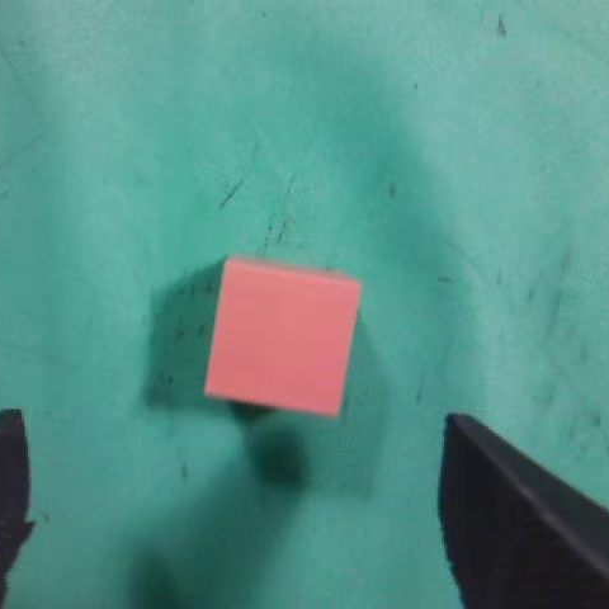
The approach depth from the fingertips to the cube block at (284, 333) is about 2.2 cm.
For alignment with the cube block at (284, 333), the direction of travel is right.
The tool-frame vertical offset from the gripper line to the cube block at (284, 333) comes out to 0.5 cm up.
